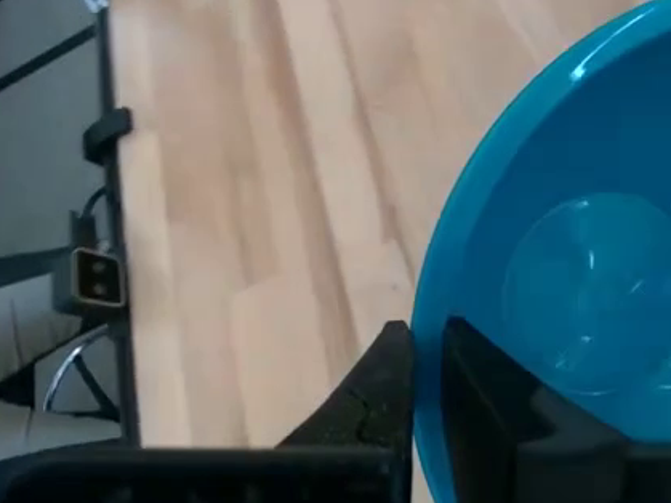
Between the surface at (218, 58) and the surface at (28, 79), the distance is 208 cm.
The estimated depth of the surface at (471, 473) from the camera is 7 cm.
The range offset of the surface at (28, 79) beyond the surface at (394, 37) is 174 cm.
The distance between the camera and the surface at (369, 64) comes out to 39 cm.
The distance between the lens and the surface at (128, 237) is 45 cm.
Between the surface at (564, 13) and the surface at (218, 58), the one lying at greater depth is the surface at (218, 58).
